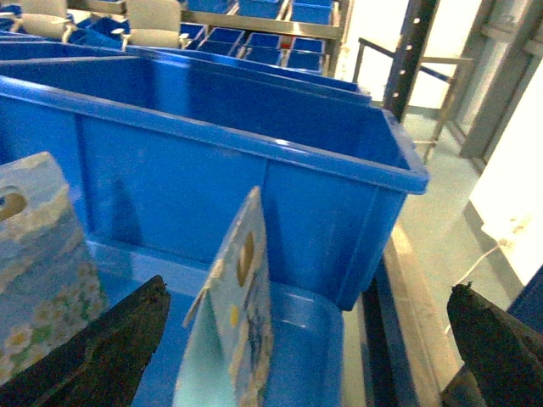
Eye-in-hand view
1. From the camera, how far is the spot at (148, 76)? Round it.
About 63 cm.
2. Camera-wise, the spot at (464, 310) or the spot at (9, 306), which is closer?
The spot at (464, 310).
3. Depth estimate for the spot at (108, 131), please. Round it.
About 31 cm.
